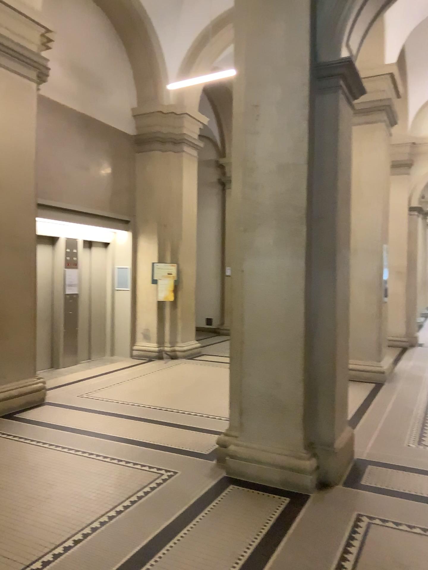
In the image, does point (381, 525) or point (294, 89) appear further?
point (294, 89)

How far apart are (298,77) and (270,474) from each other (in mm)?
2988

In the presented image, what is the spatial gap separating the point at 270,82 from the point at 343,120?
0.64m

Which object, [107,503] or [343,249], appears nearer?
[107,503]

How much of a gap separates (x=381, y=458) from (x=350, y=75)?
10.5ft

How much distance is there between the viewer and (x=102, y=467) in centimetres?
382

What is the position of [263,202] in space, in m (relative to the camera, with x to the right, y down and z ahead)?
(0.39, -0.60, 3.71)

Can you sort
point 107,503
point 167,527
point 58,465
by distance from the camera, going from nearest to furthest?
1. point 167,527
2. point 107,503
3. point 58,465

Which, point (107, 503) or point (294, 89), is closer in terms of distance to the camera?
point (107, 503)

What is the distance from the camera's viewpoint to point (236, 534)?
2.86 m

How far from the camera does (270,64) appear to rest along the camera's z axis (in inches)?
145

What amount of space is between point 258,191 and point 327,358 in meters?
1.41

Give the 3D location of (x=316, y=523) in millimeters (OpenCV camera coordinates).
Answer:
(657, 1554, 3012)

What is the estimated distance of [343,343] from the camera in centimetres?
368

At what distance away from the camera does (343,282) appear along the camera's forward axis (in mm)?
3650

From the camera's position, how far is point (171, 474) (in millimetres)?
3721

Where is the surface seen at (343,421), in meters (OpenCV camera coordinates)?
(1.03, 1.13, 3.77)

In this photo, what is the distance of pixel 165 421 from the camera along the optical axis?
4.95 metres

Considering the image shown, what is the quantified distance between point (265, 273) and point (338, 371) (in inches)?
37.3

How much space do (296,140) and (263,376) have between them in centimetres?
183

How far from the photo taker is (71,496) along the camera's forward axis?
332cm

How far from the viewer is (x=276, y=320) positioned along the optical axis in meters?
3.64

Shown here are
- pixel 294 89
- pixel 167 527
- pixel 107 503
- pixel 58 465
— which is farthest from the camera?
pixel 58 465
